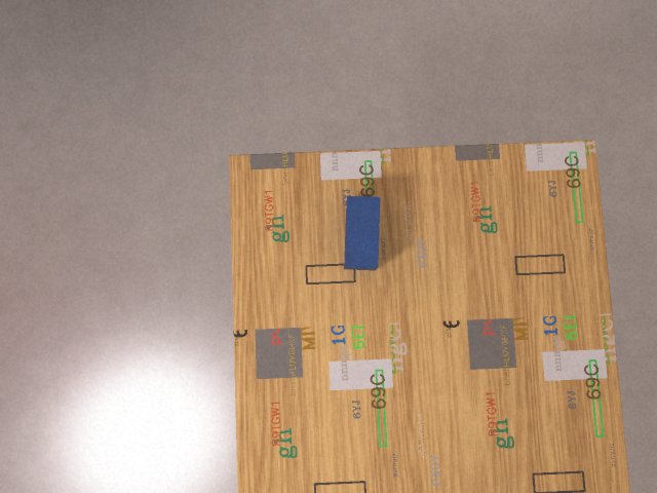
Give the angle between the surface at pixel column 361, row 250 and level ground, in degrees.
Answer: 0
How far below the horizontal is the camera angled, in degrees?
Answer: 83
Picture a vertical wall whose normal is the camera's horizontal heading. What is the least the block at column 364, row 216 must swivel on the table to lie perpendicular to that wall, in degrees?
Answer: 3
